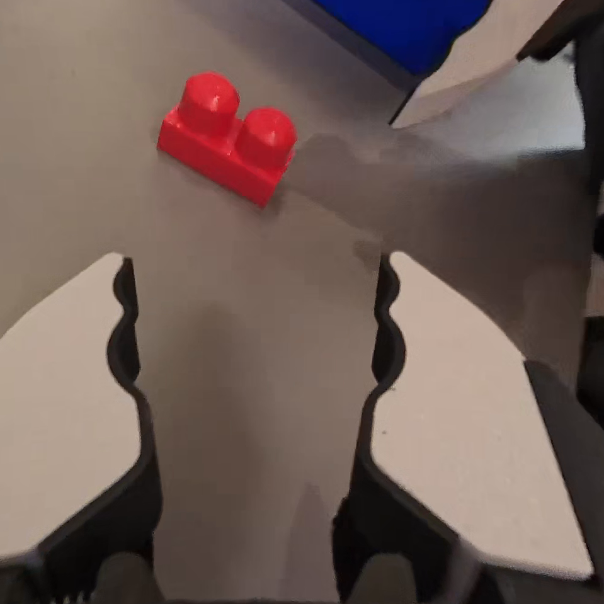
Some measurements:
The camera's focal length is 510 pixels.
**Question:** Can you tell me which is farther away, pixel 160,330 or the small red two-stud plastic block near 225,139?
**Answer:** small red two-stud plastic block near 225,139

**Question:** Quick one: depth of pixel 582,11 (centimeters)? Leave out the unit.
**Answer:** 20.4

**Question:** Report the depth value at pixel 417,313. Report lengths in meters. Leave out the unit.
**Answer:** 0.104

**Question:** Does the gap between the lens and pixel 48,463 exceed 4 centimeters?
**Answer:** Yep.

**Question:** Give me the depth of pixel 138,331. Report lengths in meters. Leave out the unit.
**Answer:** 0.195

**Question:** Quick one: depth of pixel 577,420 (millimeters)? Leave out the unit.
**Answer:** 83

